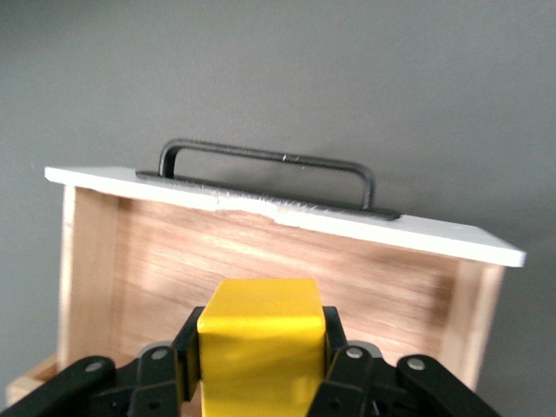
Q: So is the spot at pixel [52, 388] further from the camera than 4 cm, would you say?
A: Yep.
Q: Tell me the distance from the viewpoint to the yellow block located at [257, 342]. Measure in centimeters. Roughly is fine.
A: About 13 cm.
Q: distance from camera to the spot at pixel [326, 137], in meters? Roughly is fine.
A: About 0.37 m.
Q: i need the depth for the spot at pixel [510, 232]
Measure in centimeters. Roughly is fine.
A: About 35 cm.
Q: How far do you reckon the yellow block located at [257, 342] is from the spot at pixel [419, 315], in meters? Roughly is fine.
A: About 0.18 m.
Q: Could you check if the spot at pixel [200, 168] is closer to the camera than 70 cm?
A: Yep.
